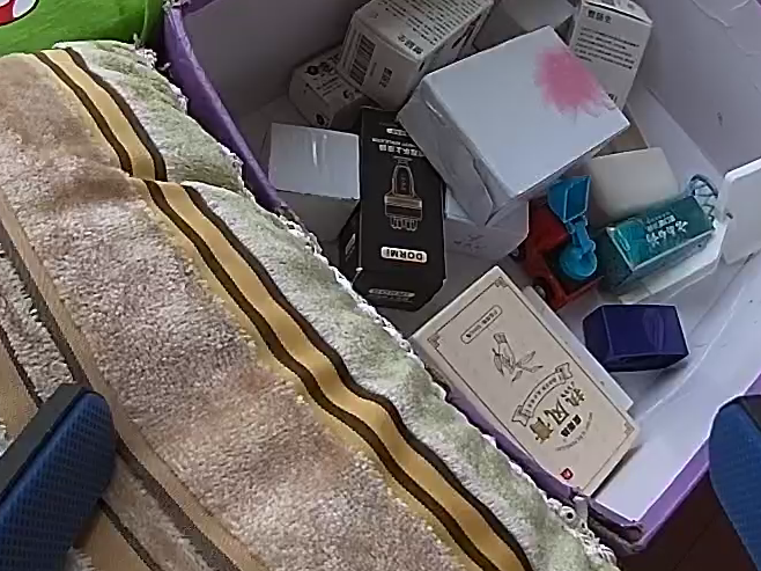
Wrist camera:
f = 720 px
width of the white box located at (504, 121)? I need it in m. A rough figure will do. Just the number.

0.07

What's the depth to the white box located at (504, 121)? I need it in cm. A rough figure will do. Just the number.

31

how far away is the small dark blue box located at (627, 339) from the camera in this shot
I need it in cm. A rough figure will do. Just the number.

33

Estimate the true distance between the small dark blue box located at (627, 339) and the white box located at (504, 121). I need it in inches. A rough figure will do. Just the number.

5

